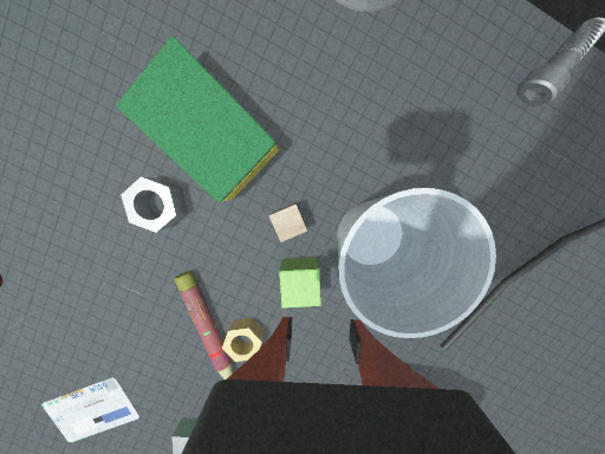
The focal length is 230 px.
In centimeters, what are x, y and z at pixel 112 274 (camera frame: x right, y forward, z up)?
(-17.7, 21.3, -4.5)

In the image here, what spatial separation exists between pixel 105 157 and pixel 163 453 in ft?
1.03

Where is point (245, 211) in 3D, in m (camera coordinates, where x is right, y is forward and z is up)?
(-0.051, 0.203, 0.014)

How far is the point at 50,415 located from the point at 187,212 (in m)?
0.27

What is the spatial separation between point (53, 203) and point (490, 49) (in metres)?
0.39

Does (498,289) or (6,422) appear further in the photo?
(6,422)

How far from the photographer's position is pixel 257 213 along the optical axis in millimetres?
204

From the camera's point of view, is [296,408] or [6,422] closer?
[296,408]

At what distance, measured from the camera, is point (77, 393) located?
234mm

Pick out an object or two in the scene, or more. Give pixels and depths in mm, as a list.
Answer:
- marker (203, 322): 206 mm
- nut (240, 347): 220 mm
- cup (415, 261): 182 mm
- cube (300, 283): 182 mm
- sponge (197, 122): 159 mm
- bolt (560, 65): 167 mm

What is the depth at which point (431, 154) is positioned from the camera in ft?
0.64

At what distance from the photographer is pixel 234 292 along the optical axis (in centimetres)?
21.7

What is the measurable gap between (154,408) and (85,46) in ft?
1.11

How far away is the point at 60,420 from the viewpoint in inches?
9.46

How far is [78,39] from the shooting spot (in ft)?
0.58

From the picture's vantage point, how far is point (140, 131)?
0.624 feet

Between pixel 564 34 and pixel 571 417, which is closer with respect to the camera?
pixel 564 34

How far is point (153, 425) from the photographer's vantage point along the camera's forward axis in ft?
0.80
